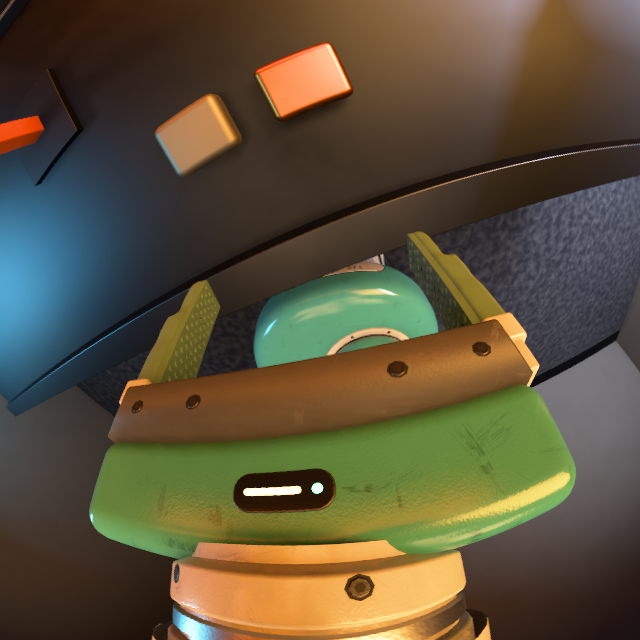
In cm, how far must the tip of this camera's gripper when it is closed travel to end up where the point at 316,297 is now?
28.6

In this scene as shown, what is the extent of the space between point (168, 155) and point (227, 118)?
0.072 m

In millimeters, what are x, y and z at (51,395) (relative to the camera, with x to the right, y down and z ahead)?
(-715, 201, 496)

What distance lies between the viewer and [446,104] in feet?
0.752

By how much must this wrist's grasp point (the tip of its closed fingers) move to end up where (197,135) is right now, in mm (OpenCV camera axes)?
(-113, -154, 69)

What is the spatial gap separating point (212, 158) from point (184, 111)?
0.060m

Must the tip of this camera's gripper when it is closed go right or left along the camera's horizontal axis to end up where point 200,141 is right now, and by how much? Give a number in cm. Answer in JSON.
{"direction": "left", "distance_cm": 11.0}

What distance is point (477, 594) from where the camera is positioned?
116.9 centimetres

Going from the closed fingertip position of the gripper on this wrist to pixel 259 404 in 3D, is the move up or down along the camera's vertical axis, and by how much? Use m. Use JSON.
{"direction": "down", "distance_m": 0.045}

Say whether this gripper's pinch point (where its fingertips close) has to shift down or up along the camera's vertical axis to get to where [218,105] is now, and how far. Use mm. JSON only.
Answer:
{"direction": "up", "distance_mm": 179}

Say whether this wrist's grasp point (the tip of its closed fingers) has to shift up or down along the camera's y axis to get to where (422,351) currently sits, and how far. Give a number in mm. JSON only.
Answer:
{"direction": "down", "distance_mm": 34}

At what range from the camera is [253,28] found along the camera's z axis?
0.172 meters

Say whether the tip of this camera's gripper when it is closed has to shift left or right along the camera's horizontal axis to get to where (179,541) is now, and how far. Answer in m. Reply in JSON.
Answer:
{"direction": "left", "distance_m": 0.020}

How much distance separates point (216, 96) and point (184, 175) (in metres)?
0.089

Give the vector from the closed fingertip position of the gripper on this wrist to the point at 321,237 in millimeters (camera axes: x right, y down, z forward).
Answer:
(9, -64, 153)

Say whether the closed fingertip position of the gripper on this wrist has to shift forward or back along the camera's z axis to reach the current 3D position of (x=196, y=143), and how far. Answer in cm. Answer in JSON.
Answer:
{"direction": "forward", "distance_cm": 7.4}

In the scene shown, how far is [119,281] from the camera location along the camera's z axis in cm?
35.0

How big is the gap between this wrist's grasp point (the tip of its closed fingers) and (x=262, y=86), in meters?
0.202

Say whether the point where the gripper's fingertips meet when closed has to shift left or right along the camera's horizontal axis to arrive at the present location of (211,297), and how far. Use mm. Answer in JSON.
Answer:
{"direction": "left", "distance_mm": 54}

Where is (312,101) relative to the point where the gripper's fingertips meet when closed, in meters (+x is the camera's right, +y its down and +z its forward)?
(0.000, -0.177, 0.060)
